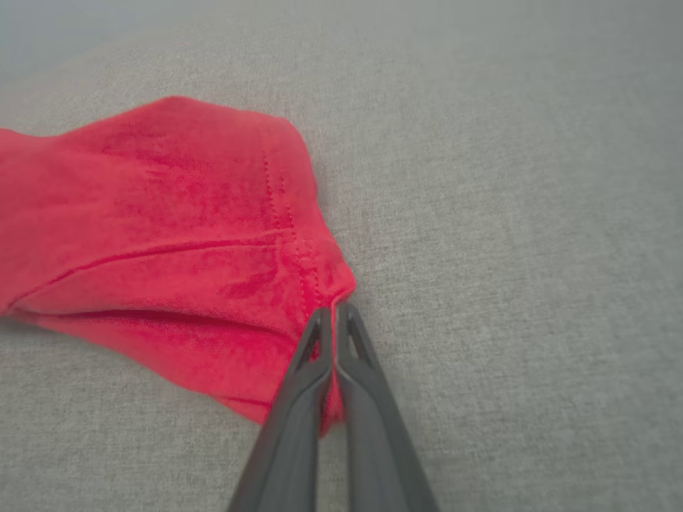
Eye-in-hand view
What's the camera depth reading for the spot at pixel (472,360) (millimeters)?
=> 104
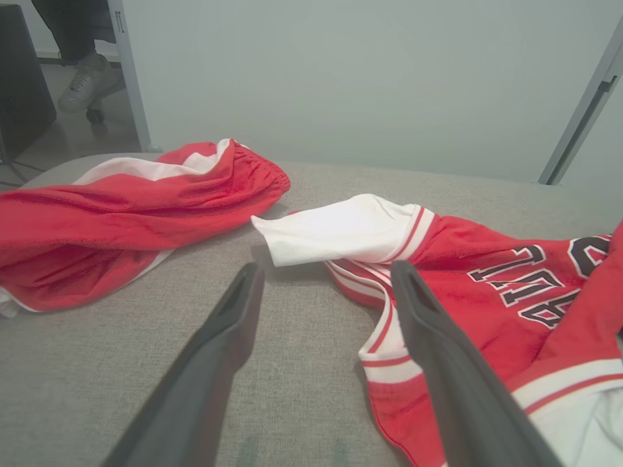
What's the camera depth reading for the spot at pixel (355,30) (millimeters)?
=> 617
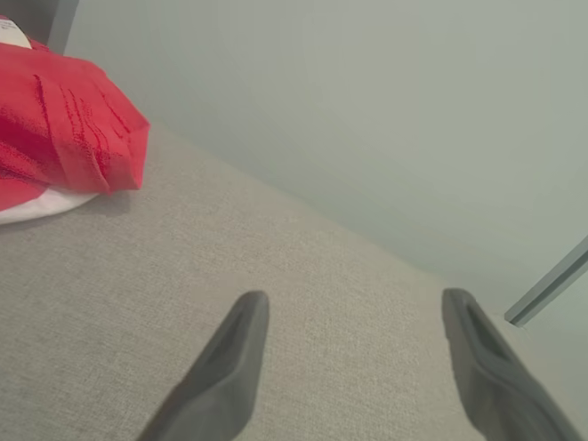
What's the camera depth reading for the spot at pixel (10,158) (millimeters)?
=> 279
